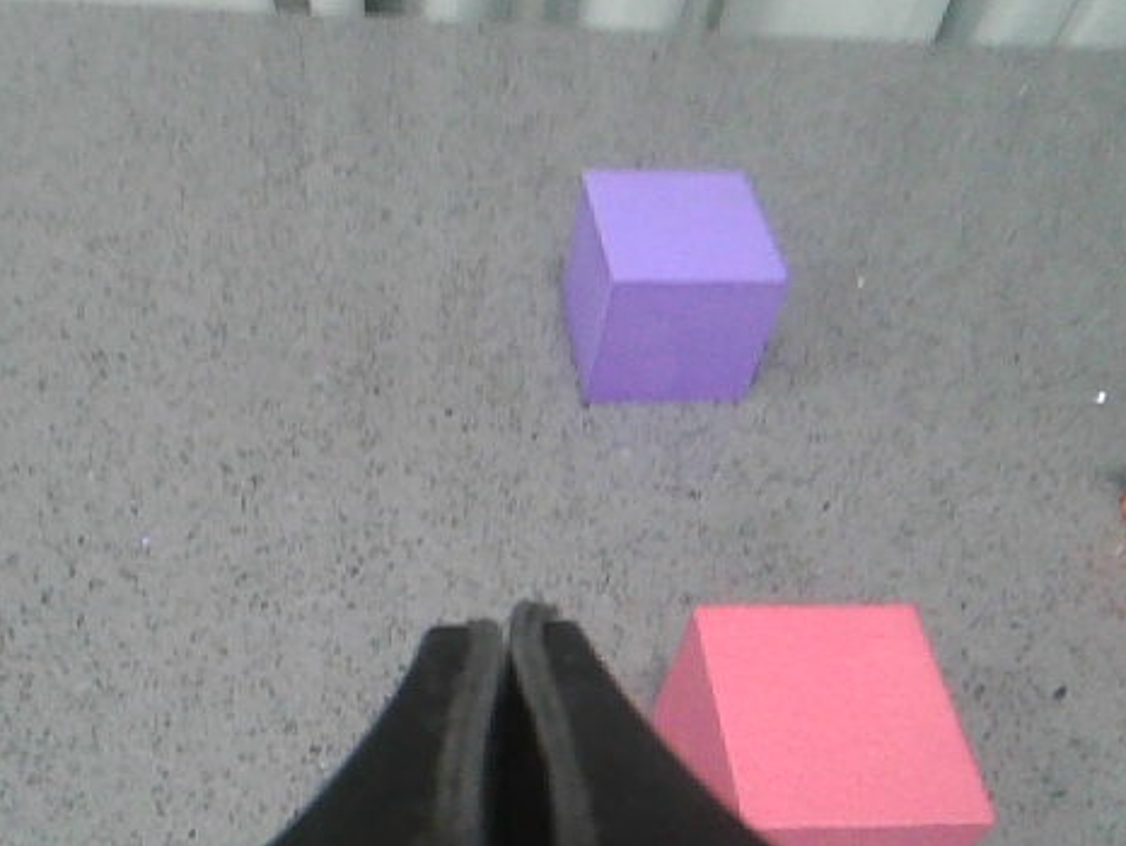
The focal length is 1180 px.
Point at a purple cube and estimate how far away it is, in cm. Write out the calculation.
Position in the image: (677, 276)
Endpoints: (676, 172), (676, 400)
Apparent span = 400 - 172 = 228 px
Actual span ≈ 8.2 cm
Distance = focal length · actual span / apparent span = 1180 · 8.2 / 228 = 42.4 cm
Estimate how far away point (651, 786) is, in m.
0.085
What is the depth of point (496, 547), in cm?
38.1
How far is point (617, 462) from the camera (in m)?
0.410
